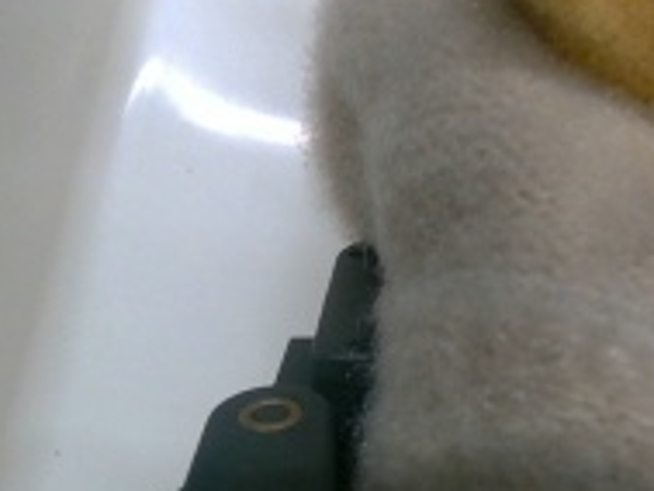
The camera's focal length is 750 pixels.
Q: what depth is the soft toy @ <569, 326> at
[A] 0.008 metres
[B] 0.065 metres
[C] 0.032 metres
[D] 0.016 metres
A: B
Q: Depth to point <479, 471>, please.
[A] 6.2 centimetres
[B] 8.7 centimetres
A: A
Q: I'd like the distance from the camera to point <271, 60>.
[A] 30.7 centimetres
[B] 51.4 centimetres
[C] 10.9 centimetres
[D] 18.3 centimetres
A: D
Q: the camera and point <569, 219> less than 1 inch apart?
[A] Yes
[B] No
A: B
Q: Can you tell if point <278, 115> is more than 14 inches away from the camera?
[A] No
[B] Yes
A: A
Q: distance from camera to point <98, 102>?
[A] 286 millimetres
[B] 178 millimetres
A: B
